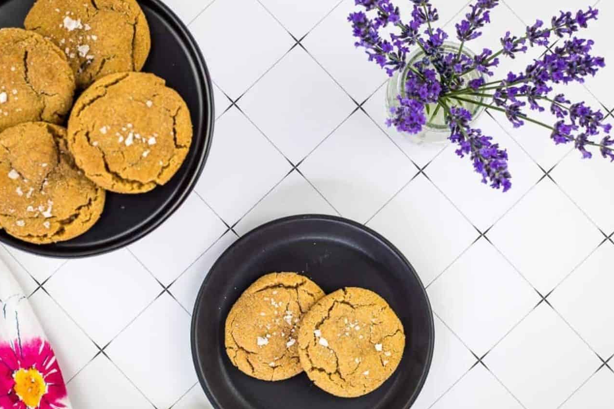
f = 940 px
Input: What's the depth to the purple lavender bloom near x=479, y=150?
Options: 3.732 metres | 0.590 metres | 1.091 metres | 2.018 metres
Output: 0.590 metres
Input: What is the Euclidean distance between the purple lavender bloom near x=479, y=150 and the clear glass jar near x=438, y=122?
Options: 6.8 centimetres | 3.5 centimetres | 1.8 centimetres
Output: 6.8 centimetres
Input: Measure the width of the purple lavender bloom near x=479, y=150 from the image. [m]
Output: 0.018 metres
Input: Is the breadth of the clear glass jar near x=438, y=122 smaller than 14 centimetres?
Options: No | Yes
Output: Yes
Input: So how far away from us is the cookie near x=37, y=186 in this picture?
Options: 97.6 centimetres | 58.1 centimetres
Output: 58.1 centimetres
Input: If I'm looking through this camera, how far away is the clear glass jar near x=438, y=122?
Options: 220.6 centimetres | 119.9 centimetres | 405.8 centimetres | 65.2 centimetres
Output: 65.2 centimetres
